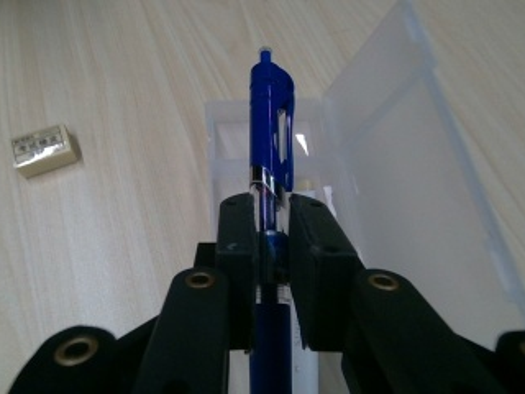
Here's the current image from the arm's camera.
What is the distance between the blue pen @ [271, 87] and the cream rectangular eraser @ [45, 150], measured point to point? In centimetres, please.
15.4
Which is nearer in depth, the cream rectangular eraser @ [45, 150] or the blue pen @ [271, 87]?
blue pen
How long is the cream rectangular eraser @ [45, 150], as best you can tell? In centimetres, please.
3.3
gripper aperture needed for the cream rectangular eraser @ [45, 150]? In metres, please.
0.023
